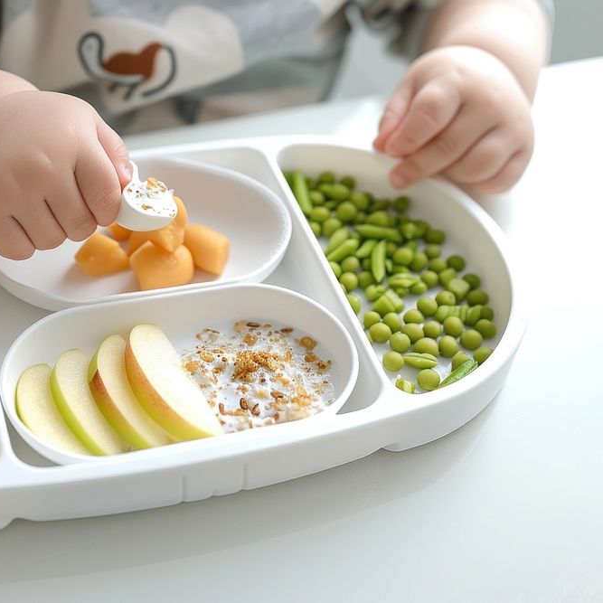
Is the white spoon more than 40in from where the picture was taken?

No.

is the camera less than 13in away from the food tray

No.

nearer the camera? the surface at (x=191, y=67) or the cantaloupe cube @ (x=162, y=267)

the cantaloupe cube @ (x=162, y=267)

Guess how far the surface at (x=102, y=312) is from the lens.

I'd say 22.8in.

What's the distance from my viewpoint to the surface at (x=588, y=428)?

21.9in.

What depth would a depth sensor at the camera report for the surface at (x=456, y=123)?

Depth: 25.3in.

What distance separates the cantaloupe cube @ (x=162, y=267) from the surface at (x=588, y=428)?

It comes to 7.7in.

